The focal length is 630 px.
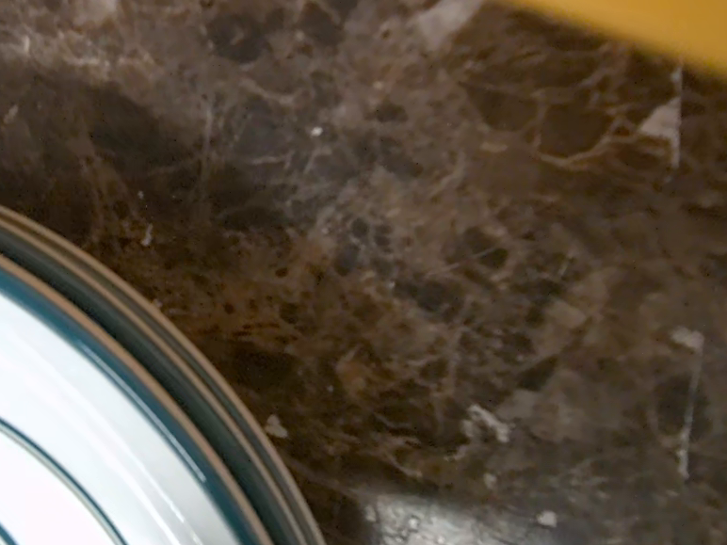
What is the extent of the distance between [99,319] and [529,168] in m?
0.072

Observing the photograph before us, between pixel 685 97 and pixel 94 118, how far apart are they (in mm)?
97

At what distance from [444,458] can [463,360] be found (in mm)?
18

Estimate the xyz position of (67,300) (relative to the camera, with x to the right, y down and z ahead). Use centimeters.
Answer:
(-4.5, 0.4, 8.9)

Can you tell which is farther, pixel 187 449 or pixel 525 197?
pixel 525 197

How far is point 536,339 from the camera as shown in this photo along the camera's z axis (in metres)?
0.118

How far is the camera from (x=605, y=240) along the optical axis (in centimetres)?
11.5

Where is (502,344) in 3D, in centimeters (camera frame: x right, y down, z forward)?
(2.3, 1.2, 11.9)

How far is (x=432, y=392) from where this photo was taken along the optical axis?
121mm

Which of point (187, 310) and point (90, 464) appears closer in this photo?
point (90, 464)

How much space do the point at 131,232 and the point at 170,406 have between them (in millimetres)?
45

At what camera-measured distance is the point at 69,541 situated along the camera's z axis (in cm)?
11.0

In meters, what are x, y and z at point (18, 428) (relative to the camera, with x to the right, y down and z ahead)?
(-0.063, 0.027, 0.104)

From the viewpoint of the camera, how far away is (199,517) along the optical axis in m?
0.093

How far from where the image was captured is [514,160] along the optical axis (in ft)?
0.375

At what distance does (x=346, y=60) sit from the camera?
0.374ft

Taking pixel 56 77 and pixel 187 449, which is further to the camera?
pixel 56 77

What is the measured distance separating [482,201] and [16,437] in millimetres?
92

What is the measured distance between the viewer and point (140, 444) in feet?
0.304

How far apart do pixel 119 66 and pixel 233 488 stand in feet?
0.251

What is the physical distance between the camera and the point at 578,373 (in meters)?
0.118
